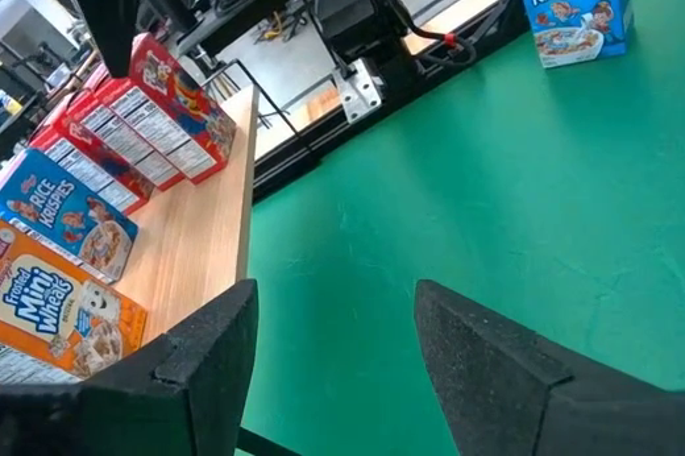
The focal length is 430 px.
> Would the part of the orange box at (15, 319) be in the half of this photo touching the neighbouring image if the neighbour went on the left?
Yes.
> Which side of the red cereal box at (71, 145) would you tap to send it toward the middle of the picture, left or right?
Left.
